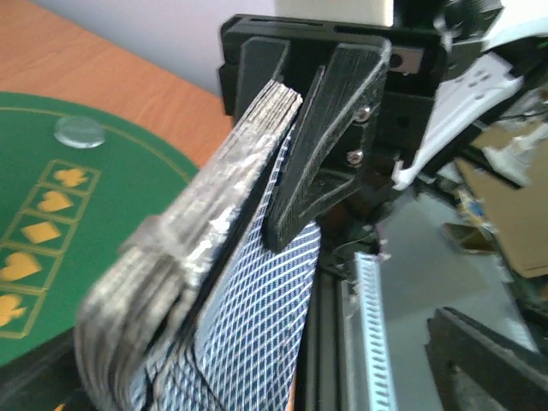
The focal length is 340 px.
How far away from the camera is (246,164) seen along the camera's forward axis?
7.2 centimetres

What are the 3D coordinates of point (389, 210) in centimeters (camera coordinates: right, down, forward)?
(17.5, 0.6, 49.5)

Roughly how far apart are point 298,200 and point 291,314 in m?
0.039

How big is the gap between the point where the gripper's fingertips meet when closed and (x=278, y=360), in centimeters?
1.5

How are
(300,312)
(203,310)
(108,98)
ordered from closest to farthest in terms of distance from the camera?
1. (203,310)
2. (300,312)
3. (108,98)

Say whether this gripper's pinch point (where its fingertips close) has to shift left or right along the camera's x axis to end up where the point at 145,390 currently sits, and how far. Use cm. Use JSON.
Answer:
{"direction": "left", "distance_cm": 2.4}

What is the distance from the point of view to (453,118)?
42.7cm

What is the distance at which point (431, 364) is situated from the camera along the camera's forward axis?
9.1 centimetres

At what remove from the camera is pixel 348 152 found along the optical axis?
14.4 cm

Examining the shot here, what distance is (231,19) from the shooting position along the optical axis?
0.156m

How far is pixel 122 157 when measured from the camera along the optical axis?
1.590ft

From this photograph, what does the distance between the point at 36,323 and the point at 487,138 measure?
1.575 meters

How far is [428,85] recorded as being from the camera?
14.0 centimetres

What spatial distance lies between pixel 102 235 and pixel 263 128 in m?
0.372

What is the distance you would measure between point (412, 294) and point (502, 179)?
98.3cm

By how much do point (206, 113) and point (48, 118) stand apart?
0.278 m

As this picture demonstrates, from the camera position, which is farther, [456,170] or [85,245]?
[456,170]

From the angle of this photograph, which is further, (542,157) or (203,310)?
(542,157)

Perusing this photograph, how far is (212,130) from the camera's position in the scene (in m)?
0.635

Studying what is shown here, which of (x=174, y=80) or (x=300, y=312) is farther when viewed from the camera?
(x=174, y=80)

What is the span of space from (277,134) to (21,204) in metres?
0.403

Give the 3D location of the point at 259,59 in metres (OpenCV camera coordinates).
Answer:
(-0.005, -0.056, 0.128)

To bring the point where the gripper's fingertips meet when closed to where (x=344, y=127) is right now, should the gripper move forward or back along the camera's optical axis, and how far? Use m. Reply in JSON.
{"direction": "forward", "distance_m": 0.022}

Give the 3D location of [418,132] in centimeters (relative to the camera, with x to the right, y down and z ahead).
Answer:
(6.8, -3.4, 15.3)

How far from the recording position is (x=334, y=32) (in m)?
0.134

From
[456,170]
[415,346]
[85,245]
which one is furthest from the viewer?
[456,170]

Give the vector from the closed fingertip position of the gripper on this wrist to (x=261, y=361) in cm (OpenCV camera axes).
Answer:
(-0.4, 1.0, 0.1)
